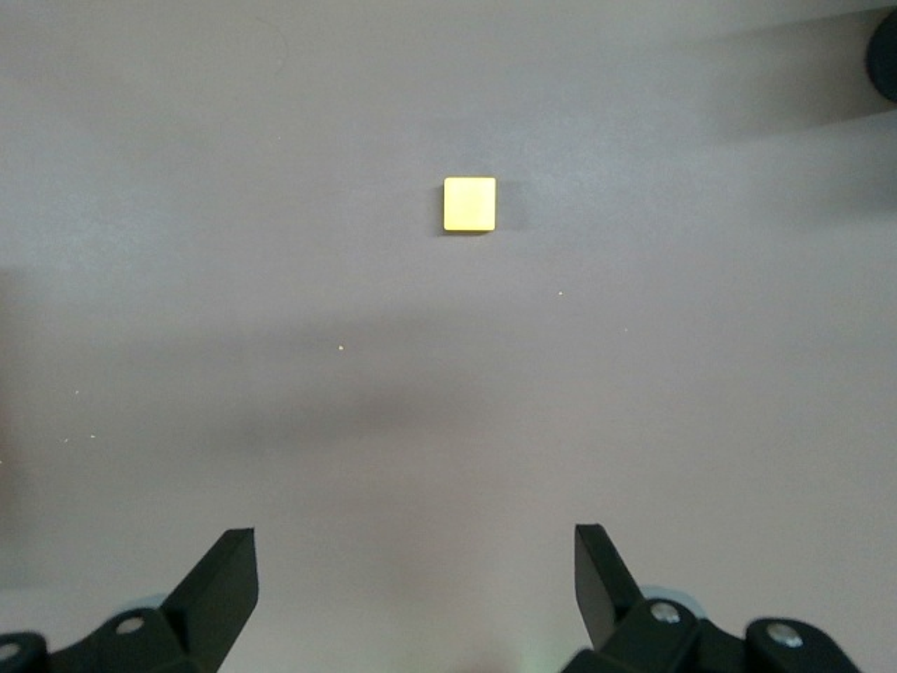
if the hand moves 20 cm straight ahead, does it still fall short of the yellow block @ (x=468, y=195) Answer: yes
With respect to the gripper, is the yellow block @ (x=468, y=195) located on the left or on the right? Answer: right
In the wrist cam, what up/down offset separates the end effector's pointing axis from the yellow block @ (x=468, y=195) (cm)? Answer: up 16 cm
